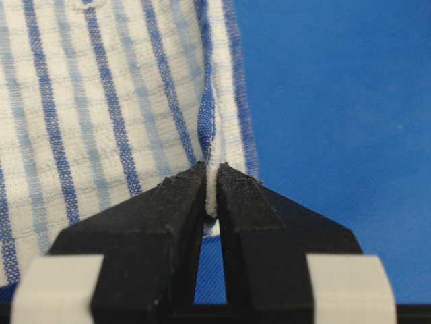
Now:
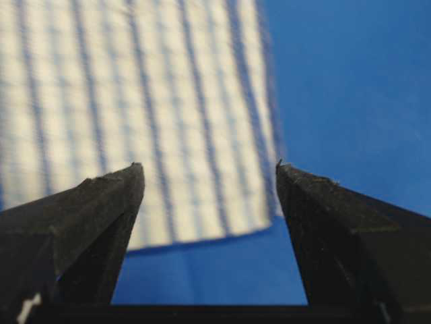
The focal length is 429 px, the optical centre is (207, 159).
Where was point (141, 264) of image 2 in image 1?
hidden
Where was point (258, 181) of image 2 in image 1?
hidden
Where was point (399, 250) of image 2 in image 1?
on the gripper
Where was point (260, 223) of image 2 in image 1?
hidden
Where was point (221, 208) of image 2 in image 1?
hidden
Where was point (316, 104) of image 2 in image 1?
[293, 97]
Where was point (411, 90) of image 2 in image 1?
[396, 80]
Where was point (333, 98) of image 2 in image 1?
[312, 91]
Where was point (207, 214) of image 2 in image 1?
hidden
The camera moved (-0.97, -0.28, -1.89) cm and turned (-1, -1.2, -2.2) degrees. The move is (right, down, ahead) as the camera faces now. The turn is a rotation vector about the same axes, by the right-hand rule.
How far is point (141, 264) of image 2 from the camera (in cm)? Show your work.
Same point in image 1: hidden, so can't triangulate
Depth by eye ≈ 19.6 cm
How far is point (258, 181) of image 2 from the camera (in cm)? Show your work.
Same point in image 1: hidden, so can't triangulate
Depth by eye ≈ 21.1 cm
